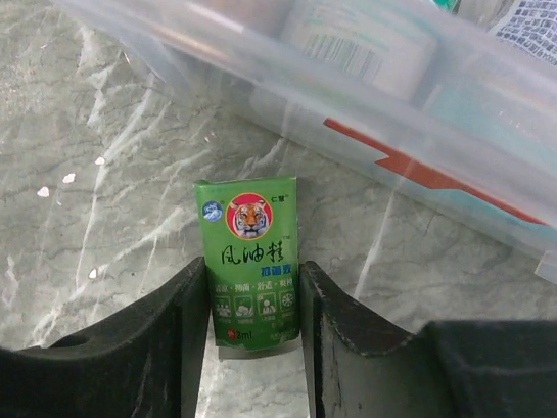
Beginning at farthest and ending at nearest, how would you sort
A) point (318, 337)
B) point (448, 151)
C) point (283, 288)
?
1. point (283, 288)
2. point (448, 151)
3. point (318, 337)

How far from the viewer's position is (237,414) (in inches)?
6.22

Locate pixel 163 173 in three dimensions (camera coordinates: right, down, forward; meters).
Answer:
(-0.043, -0.013, 0.149)

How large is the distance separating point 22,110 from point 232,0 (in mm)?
93

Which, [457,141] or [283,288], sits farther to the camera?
[283,288]

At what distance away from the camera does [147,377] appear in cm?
7.1

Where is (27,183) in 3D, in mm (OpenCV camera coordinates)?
(-93, -9, 146)

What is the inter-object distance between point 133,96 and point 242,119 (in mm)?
40

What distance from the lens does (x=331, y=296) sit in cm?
10.2

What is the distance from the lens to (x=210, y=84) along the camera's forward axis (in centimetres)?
14.7

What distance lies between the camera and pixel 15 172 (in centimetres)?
14.6

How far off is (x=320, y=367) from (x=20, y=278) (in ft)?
0.408

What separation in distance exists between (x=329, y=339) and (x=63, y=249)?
117 millimetres

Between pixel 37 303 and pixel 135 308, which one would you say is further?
pixel 37 303

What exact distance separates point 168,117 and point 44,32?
0.053 meters

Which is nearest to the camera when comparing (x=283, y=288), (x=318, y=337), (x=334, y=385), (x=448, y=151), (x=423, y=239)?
(x=334, y=385)

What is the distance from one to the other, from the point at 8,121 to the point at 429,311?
175mm

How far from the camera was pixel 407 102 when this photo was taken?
10.7cm

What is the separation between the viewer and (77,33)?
0.469ft

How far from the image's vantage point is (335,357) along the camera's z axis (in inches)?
2.66

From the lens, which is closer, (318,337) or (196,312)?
(318,337)

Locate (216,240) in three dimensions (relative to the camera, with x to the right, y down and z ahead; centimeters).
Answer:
(-2.0, 1.0, 13.2)

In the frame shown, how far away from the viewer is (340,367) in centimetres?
6.3
